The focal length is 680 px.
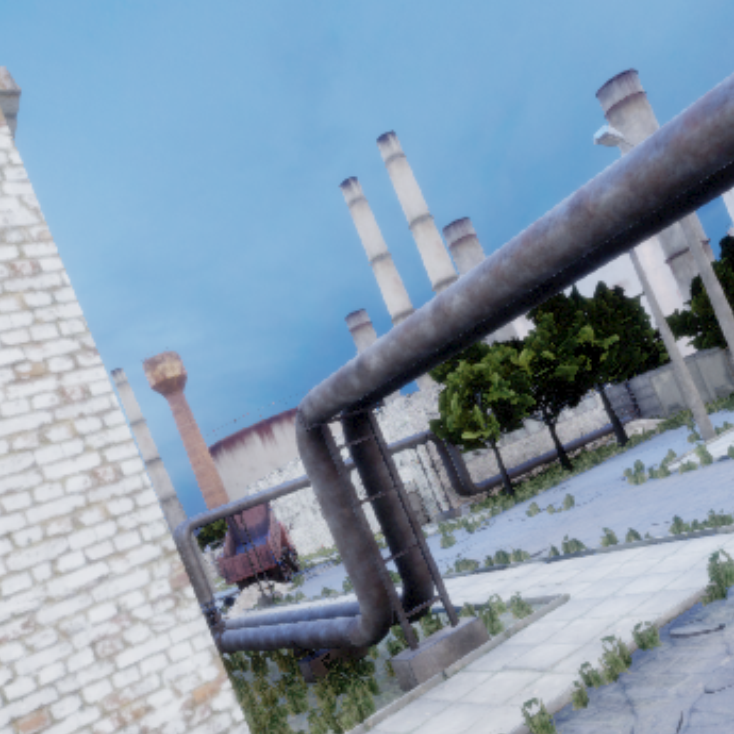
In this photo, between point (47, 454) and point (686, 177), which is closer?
point (686, 177)

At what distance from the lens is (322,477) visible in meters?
11.8

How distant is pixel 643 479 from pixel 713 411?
64.2 feet

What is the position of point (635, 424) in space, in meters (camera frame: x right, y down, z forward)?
(17.74, 4.20, 45.88)

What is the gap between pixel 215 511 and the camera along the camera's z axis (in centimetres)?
3095

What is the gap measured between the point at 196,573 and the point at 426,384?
138ft

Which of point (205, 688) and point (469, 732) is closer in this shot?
point (469, 732)

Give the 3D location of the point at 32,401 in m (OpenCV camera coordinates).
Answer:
(-4.75, 0.54, 9.54)

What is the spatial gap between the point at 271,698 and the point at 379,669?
244cm

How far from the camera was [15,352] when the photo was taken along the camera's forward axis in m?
9.69

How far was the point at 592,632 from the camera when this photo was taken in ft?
34.0

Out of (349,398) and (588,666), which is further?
(349,398)

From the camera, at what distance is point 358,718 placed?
10003mm

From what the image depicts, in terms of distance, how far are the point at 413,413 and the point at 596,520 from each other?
73.0ft

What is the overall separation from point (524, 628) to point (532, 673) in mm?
2473

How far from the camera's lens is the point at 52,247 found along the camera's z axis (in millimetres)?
10577

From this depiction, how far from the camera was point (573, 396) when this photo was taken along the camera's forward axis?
125ft

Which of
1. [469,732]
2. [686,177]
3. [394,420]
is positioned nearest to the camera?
[686,177]

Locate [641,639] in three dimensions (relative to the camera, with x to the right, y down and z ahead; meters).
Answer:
(3.72, 3.73, 8.87)

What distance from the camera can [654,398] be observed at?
5325 cm

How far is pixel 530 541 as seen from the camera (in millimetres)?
21074

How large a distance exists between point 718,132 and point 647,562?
32.1ft

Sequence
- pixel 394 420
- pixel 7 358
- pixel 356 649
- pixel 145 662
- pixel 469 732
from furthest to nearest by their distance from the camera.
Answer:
pixel 394 420 > pixel 356 649 > pixel 7 358 > pixel 145 662 > pixel 469 732
